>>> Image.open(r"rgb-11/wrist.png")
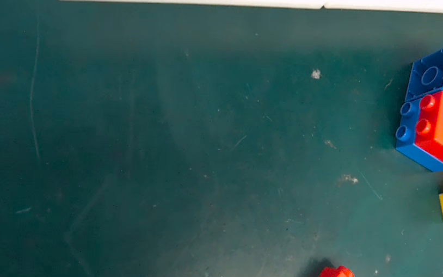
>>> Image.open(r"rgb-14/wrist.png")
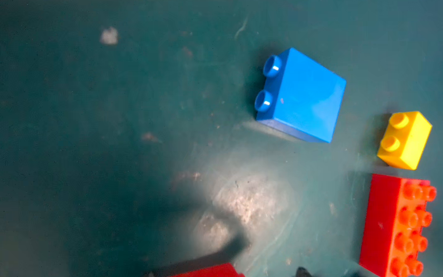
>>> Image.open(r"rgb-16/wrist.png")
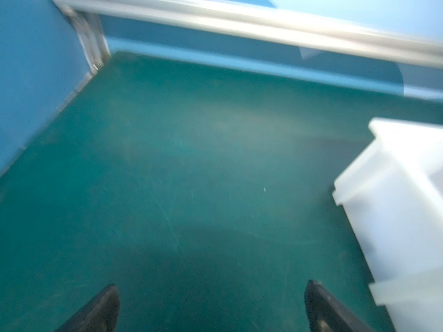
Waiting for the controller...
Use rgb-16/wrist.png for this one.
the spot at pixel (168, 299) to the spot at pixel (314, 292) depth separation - 0.051 meters
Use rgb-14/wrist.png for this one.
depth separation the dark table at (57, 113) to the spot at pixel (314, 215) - 0.049 meters
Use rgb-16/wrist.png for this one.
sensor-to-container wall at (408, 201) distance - 0.139 meters
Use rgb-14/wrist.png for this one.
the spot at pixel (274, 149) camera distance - 0.115 meters
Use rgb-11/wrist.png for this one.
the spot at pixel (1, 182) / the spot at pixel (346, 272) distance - 0.156 meters
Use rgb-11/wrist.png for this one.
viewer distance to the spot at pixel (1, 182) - 0.154 meters
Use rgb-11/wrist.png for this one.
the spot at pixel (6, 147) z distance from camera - 0.156 meters
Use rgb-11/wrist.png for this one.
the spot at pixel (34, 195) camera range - 0.157 meters
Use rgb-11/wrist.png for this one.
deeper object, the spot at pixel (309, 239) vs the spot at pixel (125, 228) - the spot at pixel (309, 239)
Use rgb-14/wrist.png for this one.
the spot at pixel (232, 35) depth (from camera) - 0.102 meters
